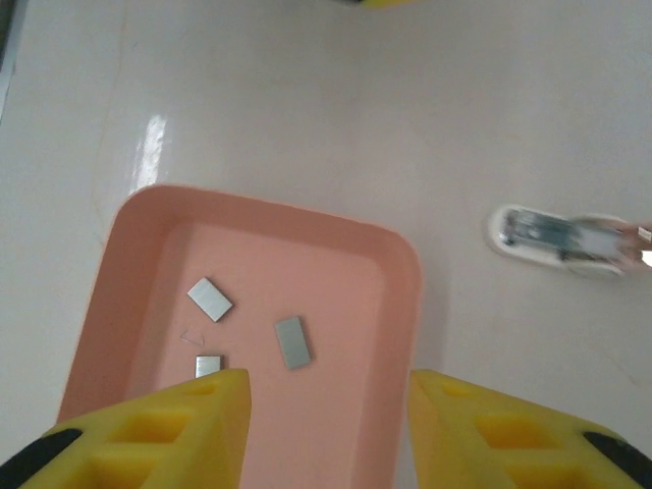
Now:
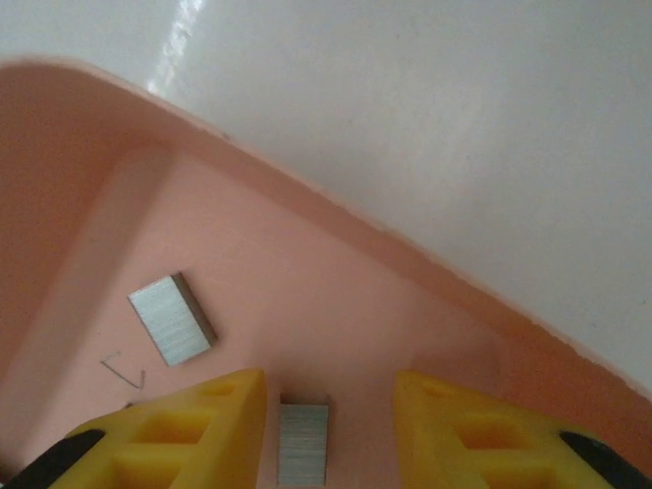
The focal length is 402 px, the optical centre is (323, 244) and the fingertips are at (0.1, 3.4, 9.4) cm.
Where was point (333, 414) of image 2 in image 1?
[305, 323]
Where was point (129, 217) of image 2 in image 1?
[179, 258]
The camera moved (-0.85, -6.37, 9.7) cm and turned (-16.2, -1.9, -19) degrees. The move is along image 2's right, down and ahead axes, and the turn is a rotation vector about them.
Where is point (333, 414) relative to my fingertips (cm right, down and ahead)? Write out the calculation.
Match in image 1: (305, 323)
Lens distortion: small
Without the rotation = (305, 323) rotated by (16.2, 1.9, 19) degrees = (313, 202)
Disparity in y = 202 - 414 = -212 px
Pixels from centre = 202 - 244 = -42 px
Depth = (focal length * move down - pixels from centre * move ahead) / disparity = (402 * (-6.37) - (-42) * 9.7) / (-212) = (-2560.74 - (-407.4)) / (-212) = -2153.34 / (-212) = 10.2 cm
Right of the camera = (x - centre x) * depth / focal length = (333 - 323) * 10.2 / 402 = 0.3 cm
Down from the camera = (y - centre y) * depth / focal length = (414 - 244) * 10.2 / 402 = 4.3 cm
Offset = (right, down, depth) - fingertips = (0.3, 4.3, 10.2) - (0.1, 3.4, 9.4) = (0.2, 0.9, 0.8) cm
Between the fingers? maybe
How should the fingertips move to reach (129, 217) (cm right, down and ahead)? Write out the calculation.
Match in image 1: (179, 258)
Lens distortion: small
Without the rotation = (179, 258) rotated by (16.2, 1.9, 19) degrees = (210, 97)
Disparity in y = 97 - 217 = -120 px
Pixels from centre = 97 - 244 = -147 px
Depth = (focal length * move down - pixels from centre * move ahead) / disparity = (402 * (-6.37) - (-147) * 9.7) / (-120) = (-2560.74 - (-1425.9)) / (-120) = -1134.84 / (-120) = 9.5 cm
Right of the camera = (x - centre x) * depth / focal length = (129 - 323) * 9.5 / 402 = -4.6 cm
Down from the camera = (y - centre y) * depth / focal length = (217 - 244) * 9.5 / 402 = -0.6 cm
Offset = (right, down, depth) - fingertips = (-4.6, -0.6, 9.5) - (0.1, 3.4, 9.4) = (-4.7, -4.0, 0.1) cm
Between the fingers? no
